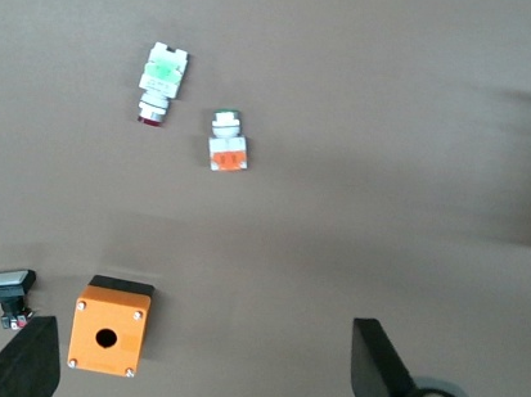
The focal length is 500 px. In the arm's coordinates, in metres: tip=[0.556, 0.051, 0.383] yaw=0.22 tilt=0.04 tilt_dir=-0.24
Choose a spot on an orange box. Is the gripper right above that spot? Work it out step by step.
Orange box: at (113, 306)
Going straight down, the gripper lands at: (216, 178)
Offset right in the picture ~ -0.106 m
Offset up in the picture ~ -0.120 m
Picture right, in the arm's axes = (cos(yaw), sin(yaw)) = (cos(0.22), sin(0.22)) = (0.976, 0.218)
Picture up, in the arm's axes = (-sin(yaw), cos(yaw)) = (-0.218, 0.976)
Move = offset right * picture right + offset up * picture up = -0.106 * (0.976, 0.218) + (-0.120) * (-0.218, 0.976) = (-0.077, -0.140) m
New position = tip + move = (0.556, 0.051) + (-0.077, -0.140) = (0.479, -0.089) m
Distance to move = sqrt((-0.077)**2 + (-0.140)**2) = 0.160 m
Lined up (within 0.02 m)? 0.160 >= 0.02, so no
